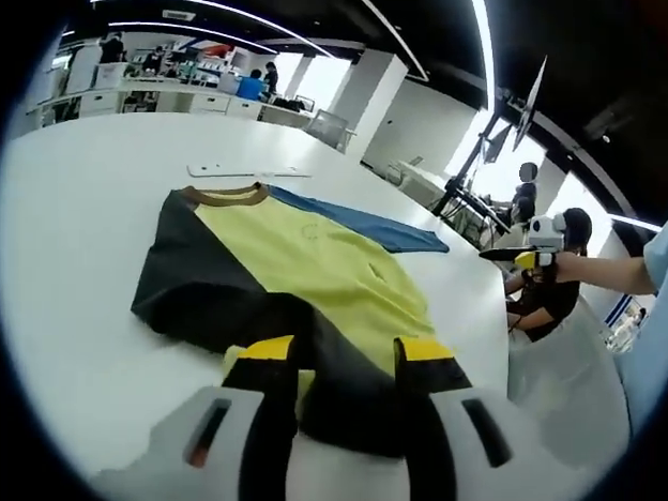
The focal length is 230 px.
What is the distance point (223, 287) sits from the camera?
0.493 feet

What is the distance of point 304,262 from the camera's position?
9.76 inches

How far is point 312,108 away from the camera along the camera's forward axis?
12.438ft

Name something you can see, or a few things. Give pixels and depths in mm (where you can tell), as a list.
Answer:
- white bench (76, 207)
- brown collar (224, 193): 304 mm

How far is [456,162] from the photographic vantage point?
3956 mm

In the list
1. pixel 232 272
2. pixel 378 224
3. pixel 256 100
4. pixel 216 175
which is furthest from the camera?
pixel 256 100

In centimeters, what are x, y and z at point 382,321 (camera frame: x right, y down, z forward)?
(4.5, 6.7, 20.1)

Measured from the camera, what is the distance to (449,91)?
3.505 metres

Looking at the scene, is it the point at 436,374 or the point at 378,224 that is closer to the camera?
the point at 436,374

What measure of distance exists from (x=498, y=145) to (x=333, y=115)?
2049 millimetres

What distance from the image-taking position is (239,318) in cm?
14.6

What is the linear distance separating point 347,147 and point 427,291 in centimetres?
413.0

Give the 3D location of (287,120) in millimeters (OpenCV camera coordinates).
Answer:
(-600, -1619, 2449)

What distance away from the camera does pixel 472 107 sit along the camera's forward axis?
11.146 feet

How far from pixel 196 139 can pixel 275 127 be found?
522 millimetres

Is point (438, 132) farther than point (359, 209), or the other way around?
point (438, 132)

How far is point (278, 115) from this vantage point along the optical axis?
2323mm

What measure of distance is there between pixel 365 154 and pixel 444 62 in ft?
9.085
